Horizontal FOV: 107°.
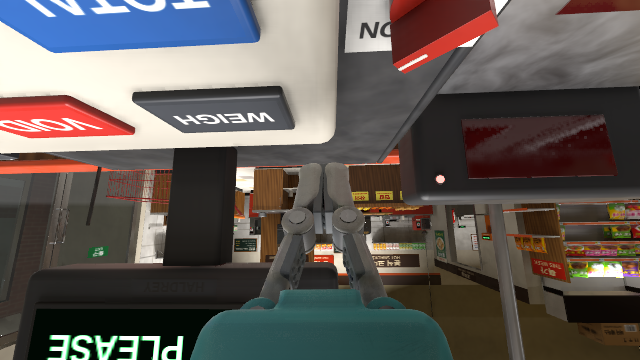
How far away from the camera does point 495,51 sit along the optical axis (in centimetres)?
27.5

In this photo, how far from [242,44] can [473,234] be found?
885.6 cm

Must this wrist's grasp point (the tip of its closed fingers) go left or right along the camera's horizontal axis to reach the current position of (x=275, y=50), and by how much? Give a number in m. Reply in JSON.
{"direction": "left", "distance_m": 0.018}

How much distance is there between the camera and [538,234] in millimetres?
3677

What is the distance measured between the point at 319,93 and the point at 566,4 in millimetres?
270

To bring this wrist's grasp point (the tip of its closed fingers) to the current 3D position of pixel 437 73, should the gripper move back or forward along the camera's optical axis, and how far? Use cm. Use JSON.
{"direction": "forward", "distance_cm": 3.8}

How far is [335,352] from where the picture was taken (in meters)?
0.049

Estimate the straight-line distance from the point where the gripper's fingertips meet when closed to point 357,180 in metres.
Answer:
4.363

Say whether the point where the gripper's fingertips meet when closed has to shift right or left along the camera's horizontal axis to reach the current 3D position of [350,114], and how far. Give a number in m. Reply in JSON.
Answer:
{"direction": "right", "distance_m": 0.025}

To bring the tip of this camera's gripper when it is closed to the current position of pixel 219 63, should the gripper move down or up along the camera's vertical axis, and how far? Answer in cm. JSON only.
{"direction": "up", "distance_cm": 4.8}

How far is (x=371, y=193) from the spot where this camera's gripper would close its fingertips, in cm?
435.9

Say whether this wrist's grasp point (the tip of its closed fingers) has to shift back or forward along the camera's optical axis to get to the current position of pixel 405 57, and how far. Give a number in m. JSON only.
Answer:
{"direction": "back", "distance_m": 0.020}

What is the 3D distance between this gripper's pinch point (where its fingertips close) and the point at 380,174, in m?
4.449

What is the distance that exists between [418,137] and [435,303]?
835.3 cm

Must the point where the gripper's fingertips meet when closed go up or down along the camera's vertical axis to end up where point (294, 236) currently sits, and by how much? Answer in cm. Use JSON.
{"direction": "down", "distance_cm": 1.7}

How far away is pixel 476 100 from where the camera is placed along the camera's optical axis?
362mm

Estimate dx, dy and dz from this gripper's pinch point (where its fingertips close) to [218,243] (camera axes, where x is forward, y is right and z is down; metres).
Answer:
(0.126, -0.106, 0.061)

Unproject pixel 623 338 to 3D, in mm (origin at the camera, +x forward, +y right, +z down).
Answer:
(3343, 4229, 2209)

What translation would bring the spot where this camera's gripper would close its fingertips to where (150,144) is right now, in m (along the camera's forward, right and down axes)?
(0.060, -0.129, -0.031)

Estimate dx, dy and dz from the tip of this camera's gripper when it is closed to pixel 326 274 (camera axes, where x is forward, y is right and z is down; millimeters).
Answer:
(95, 4, 81)
